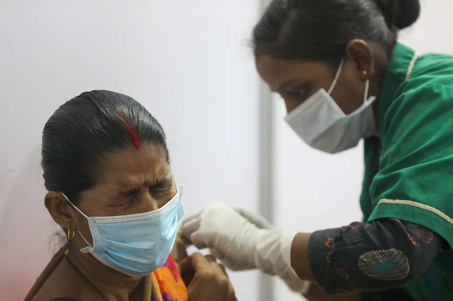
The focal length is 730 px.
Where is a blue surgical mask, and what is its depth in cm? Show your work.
Position in the image: (136, 238)
Opposite edges: (82, 252), (182, 214)
Size in pixels = sqrt((182 - 82)**2 + (252 - 214)**2) = 107 px
Real size ~ 13.2 cm
Depth = focal length * real size / size in pixels = 730 * 13.2 / 107 = 90.1 cm
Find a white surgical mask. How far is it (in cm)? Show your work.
Position in the image: (332, 121)
Opposite edges: (287, 122), (374, 118)
Size in pixels = sqrt((374 - 287)**2 + (122 - 118)**2) = 87 px
Real size ~ 13.5 cm
Depth = focal length * real size / size in pixels = 730 * 13.5 / 87 = 113.3 cm
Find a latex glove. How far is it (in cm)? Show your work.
Position in the image: (244, 242)
Opposite edges: (188, 217), (308, 282)
Size in pixels = sqrt((308 - 188)**2 + (282 - 217)**2) = 136 px
Real size ~ 21.1 cm
Depth = focal length * real size / size in pixels = 730 * 21.1 / 136 = 113.3 cm
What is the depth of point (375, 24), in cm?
108.3
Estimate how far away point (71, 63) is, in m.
0.968
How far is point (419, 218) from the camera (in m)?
0.928
